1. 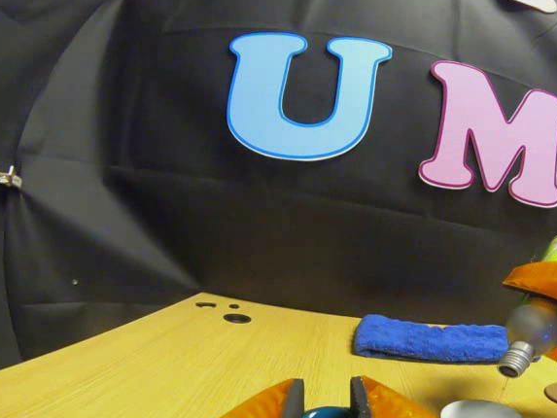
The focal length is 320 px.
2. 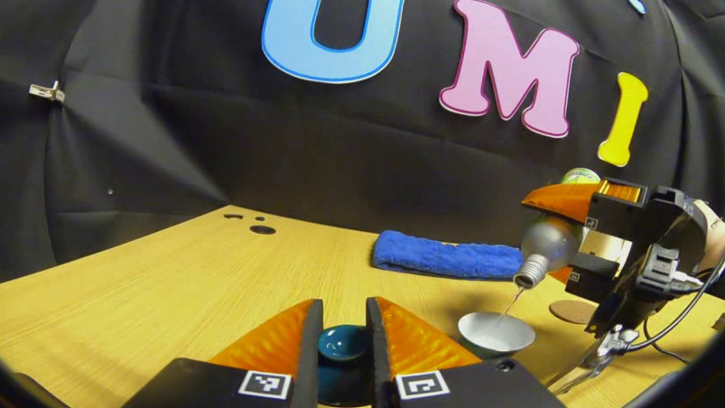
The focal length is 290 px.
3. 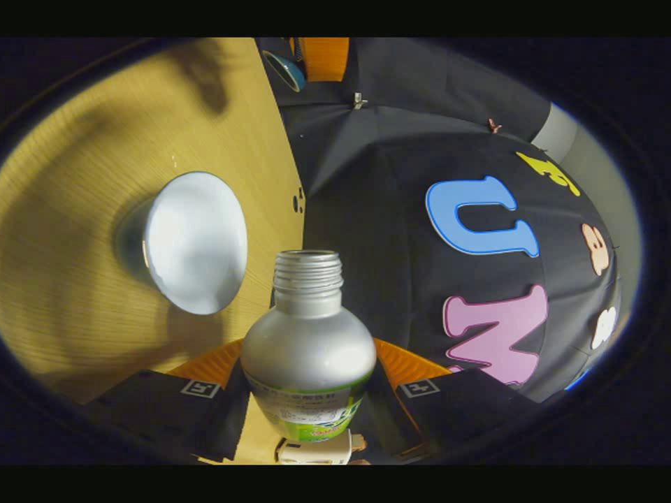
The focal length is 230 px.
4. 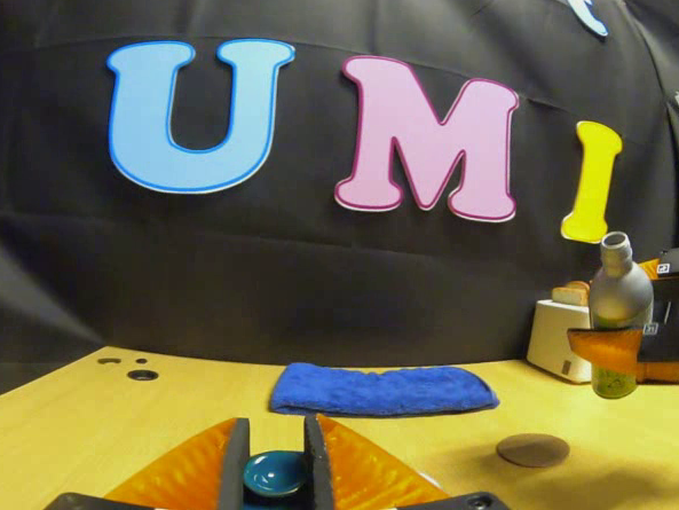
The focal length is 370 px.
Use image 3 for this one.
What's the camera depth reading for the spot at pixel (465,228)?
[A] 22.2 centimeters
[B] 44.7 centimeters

[B]

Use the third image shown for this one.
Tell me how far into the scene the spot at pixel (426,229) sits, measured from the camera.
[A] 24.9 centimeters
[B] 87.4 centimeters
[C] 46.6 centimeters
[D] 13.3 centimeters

[C]

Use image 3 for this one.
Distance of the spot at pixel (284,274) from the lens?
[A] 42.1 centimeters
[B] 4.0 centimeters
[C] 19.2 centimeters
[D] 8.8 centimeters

[D]

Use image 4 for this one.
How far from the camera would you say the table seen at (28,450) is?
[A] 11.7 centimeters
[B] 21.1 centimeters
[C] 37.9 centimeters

[B]

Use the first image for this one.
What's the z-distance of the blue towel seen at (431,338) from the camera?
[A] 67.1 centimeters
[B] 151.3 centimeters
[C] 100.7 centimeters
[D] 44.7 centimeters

[D]

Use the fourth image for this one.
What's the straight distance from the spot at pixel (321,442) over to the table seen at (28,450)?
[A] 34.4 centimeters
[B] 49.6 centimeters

[A]

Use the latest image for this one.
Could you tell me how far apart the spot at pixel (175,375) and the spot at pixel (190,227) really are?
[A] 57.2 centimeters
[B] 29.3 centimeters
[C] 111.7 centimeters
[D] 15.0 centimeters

[B]

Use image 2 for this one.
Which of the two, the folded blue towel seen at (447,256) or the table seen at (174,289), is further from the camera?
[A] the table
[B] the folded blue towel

[B]

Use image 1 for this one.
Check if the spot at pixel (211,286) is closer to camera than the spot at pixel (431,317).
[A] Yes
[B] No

[B]

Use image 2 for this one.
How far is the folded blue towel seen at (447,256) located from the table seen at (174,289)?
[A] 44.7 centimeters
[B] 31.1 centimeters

[A]

